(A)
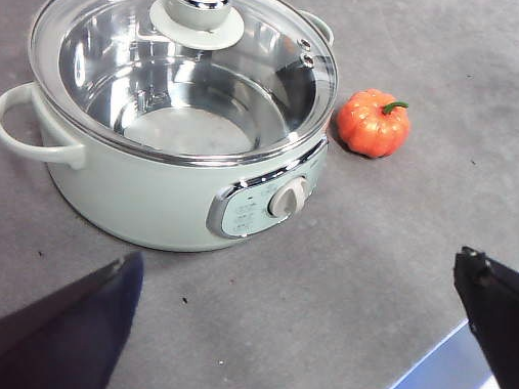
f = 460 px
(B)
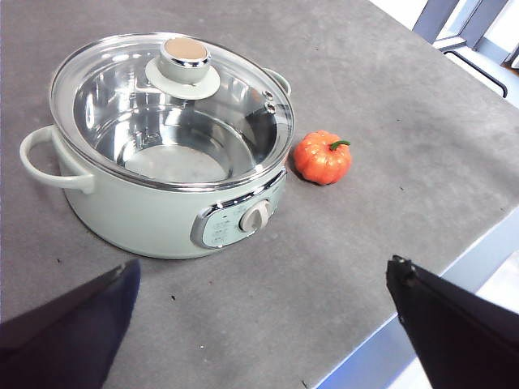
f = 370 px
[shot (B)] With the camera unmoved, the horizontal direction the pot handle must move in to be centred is right.
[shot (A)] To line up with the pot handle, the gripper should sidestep left.
